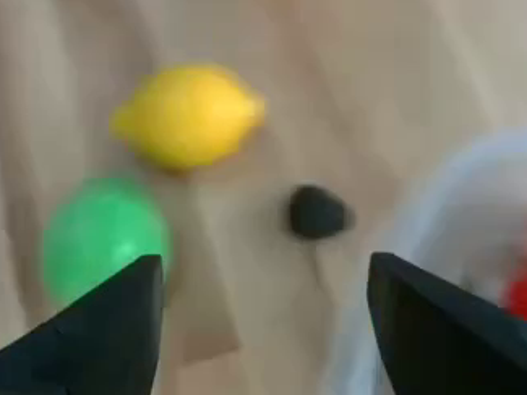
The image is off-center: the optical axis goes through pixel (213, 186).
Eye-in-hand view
Suppose the camera sits at the origin with axes x right, y down, z forward. Where, in cm, is the yellow lemon?
(-1.2, -3.0, 20.7)
